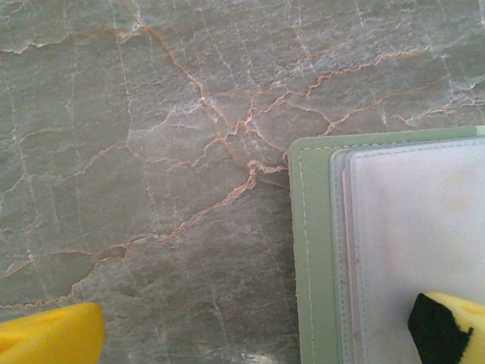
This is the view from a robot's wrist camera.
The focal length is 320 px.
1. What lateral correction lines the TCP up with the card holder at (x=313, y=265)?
Right: 1.8 cm
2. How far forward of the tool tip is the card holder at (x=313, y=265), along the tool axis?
Approximately 1.3 cm
